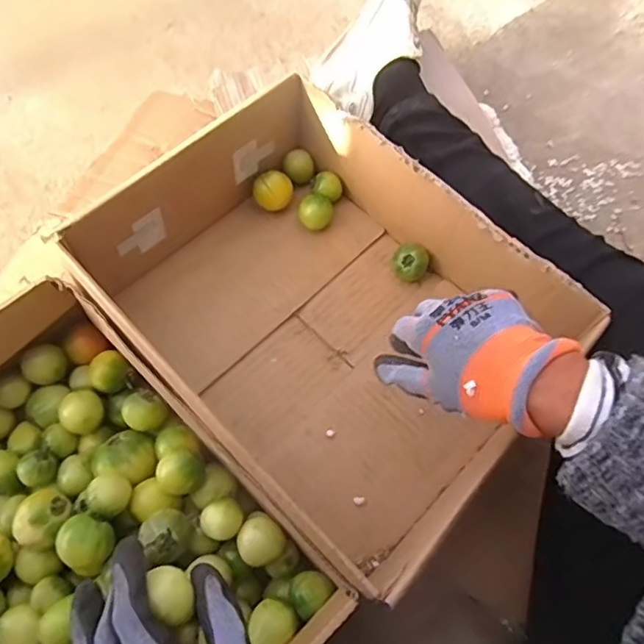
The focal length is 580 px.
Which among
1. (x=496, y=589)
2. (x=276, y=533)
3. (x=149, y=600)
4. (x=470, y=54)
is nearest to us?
(x=149, y=600)

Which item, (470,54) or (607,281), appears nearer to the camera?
(607,281)

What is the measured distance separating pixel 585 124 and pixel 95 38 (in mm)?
722

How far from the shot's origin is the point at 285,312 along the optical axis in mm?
555

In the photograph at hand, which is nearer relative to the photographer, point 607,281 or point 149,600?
point 149,600

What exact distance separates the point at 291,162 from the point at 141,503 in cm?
35.6

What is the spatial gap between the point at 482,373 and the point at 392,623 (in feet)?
0.898

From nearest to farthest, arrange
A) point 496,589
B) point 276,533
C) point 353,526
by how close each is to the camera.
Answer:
point 276,533, point 353,526, point 496,589

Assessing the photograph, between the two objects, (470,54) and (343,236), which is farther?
(470,54)

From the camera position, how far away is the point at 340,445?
1.637 feet

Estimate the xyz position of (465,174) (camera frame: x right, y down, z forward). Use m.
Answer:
(0.132, -0.135, 0.532)

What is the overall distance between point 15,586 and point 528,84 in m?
0.823

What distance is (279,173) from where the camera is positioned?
57.5 cm

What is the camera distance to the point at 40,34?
0.890 meters

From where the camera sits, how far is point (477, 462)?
506 millimetres

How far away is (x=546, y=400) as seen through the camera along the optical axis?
1.085 ft

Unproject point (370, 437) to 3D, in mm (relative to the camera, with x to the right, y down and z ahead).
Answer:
(43, 100, 506)

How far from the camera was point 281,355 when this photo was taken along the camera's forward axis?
544 millimetres

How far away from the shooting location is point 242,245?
57.6cm

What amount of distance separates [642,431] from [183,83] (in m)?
0.753

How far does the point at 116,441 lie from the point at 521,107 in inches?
26.00

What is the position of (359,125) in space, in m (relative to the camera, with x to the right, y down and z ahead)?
(0.033, -0.175, 0.516)

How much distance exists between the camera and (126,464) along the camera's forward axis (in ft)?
1.480
